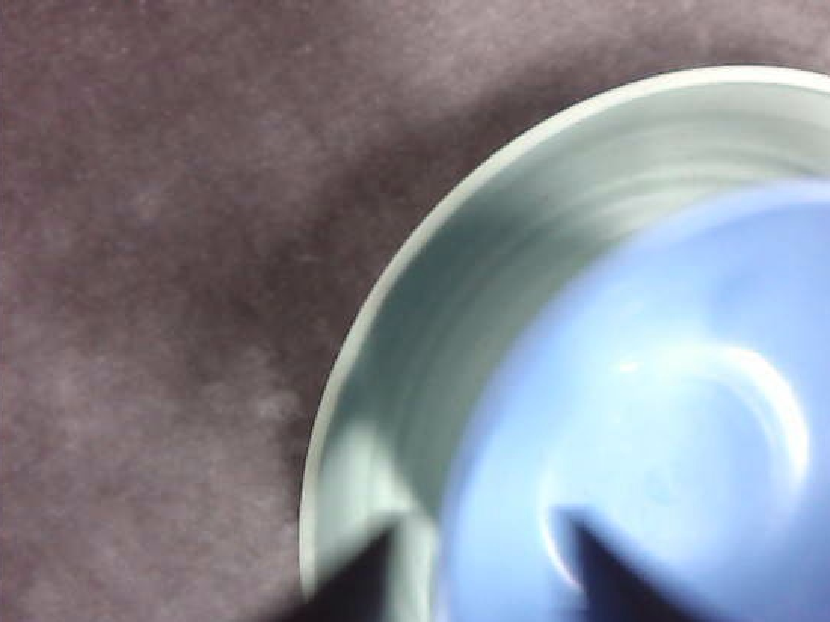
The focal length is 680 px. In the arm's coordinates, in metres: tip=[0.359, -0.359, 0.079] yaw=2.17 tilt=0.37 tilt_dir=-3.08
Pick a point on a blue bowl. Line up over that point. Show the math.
Blue bowl: at (735, 391)
Where the gripper would land: (471, 499)
Gap right in the image ≈ 0.069 m
Gap up in the image ≈ 0.019 m
Image right, in the arm's axes = (cos(yaw), sin(yaw)) = (cos(2.17), sin(2.17)) = (-0.564, 0.826)
Image up, in the arm's axes = (-sin(yaw), cos(yaw)) = (-0.826, -0.564)
Move = gap right × image right + gap up × image up = 0.069 × (-0.564, 0.826) + 0.019 × (-0.826, -0.564) = (-0.055, 0.046) m
New position = tip + move = (0.359, -0.359) + (-0.055, 0.046) = (0.304, -0.313) m
Length of the move = √((-0.055)² + 0.046²) = 0.072 m
Lined up before the move (within 0.02 m)? 0.072 ≥ 0.02, so no
